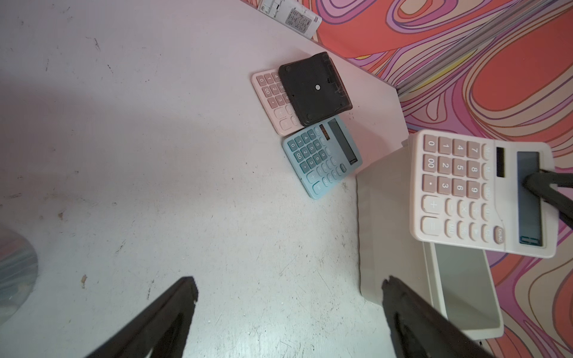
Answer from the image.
how far ahead of the gripper tips is the pink calculator at (458, 188) along its axis
Give it in inches. Just the number. -> 5.3
Is it a move to the right to line the TCP up with the pink calculator at (458, 188)? -> yes
